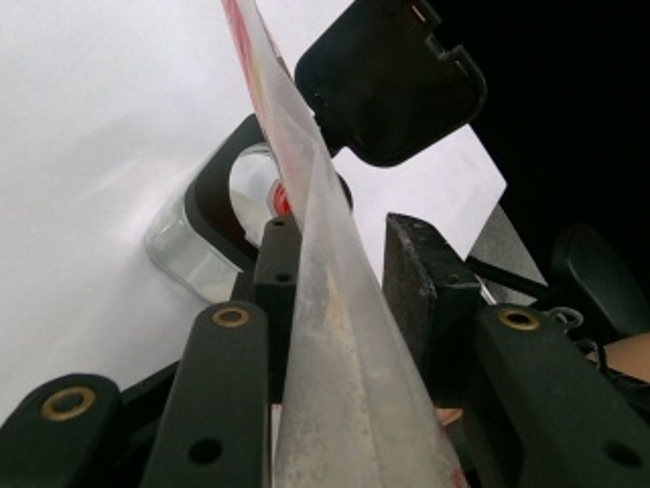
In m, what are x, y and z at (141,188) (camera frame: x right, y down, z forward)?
(-0.108, -0.033, 0.252)

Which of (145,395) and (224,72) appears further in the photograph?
(224,72)

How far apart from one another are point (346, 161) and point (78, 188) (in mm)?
202

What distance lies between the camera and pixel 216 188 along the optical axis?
0.624 ft

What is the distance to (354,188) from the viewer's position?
0.359 m

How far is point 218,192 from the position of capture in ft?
0.625

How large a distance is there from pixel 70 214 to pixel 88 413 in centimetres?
20.3

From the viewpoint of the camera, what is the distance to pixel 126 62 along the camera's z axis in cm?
26.5

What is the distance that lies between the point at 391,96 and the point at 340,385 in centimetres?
16.6

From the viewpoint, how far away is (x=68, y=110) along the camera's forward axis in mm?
237

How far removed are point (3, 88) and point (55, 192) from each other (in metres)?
0.060

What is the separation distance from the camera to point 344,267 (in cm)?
9.0

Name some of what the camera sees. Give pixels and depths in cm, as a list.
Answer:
- pouch [319,336]: 7.7 cm
- jar [214,230]: 18.6 cm

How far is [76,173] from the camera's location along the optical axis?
0.760 ft

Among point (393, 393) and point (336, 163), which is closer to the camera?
point (393, 393)

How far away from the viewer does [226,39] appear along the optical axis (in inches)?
12.44

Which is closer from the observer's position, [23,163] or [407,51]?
[407,51]

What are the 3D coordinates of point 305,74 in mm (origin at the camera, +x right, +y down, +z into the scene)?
(-10, -82, 213)
